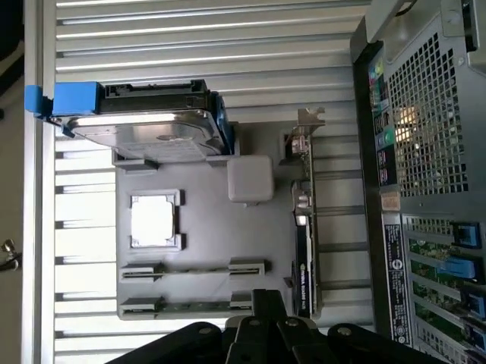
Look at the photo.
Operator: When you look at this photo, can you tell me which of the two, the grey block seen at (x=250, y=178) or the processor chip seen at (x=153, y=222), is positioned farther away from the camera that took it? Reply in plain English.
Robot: Between the grey block seen at (x=250, y=178) and the processor chip seen at (x=153, y=222), the one lying at greater depth is the processor chip.
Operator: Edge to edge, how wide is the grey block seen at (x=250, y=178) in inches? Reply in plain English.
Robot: The grey block seen at (x=250, y=178) has a width of 1.1 inches.
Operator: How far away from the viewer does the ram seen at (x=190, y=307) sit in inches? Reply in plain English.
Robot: The depth of the ram seen at (x=190, y=307) is 12.0 inches.
